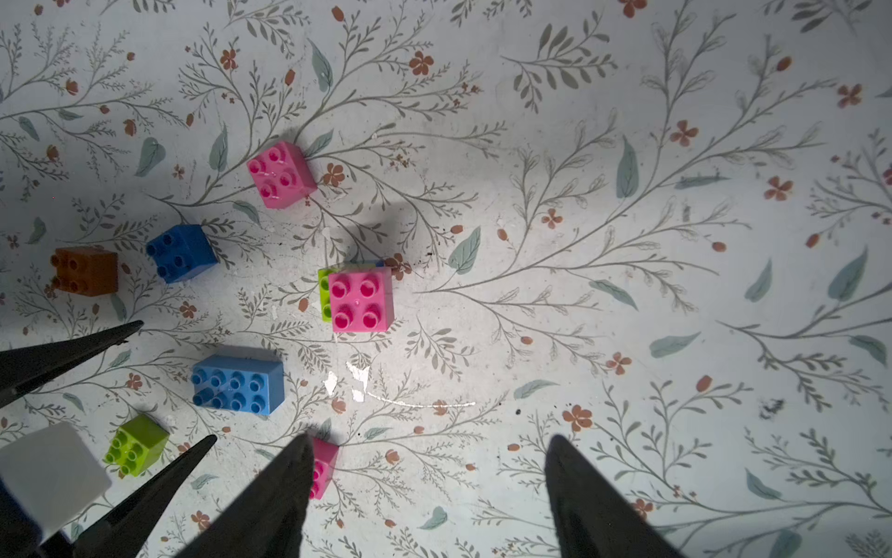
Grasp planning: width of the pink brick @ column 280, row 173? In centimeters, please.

3.6cm

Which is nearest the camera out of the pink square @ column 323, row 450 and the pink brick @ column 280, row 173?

the pink brick

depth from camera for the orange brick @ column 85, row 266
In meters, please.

0.241m

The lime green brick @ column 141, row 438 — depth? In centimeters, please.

26.1cm

